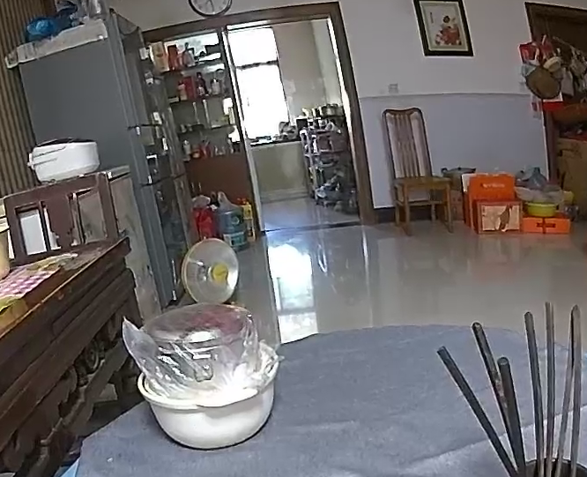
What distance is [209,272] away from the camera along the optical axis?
2722 millimetres

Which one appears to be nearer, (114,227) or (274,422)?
(274,422)

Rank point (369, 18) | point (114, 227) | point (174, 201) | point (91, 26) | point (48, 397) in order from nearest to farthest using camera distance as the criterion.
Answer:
point (48, 397) < point (114, 227) < point (91, 26) < point (174, 201) < point (369, 18)

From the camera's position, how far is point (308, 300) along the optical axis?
3.03 metres

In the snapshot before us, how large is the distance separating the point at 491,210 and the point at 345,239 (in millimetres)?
1206

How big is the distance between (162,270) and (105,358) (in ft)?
6.98

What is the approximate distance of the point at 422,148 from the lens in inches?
182.84

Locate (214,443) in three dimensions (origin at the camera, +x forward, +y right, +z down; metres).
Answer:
(0.610, -0.092, 0.245)

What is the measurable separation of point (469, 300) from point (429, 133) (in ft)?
7.41

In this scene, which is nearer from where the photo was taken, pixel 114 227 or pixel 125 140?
pixel 114 227

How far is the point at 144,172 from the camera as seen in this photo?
2.93 metres

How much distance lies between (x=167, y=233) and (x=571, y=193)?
11.291 ft

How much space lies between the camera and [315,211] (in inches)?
201.72

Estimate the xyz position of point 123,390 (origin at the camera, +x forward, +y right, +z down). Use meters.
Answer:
(0.930, -0.310, 0.275)

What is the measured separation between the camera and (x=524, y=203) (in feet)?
13.61

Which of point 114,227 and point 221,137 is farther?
point 221,137

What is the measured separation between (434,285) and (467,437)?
2.56 metres

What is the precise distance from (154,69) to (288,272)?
199.4 cm

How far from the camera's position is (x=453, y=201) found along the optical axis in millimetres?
4514

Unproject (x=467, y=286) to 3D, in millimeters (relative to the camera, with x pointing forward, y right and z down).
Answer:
(2988, 996, 227)

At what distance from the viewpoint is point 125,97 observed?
2.84m

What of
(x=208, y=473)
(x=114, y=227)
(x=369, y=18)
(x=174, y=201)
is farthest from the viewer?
(x=369, y=18)

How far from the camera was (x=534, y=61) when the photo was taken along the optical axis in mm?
4551
